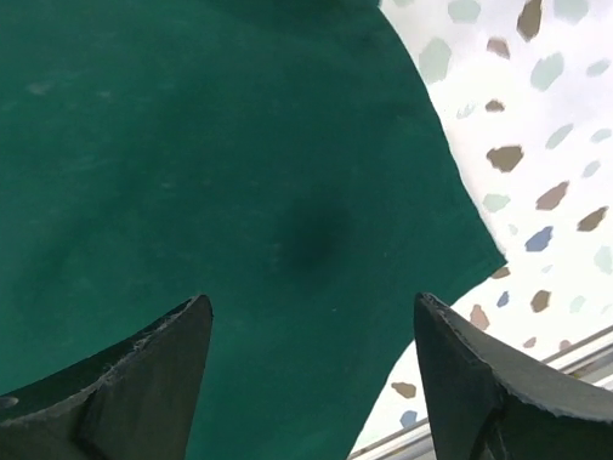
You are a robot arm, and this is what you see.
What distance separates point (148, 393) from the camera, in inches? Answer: 3.9 inches
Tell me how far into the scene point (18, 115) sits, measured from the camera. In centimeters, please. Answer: 17.4 centimeters
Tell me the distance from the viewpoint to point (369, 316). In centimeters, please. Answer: 24.0 centimeters
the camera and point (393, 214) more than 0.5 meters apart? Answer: Nope
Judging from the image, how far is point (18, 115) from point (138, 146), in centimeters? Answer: 4.1 centimeters
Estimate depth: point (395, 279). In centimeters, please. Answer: 24.0 centimeters
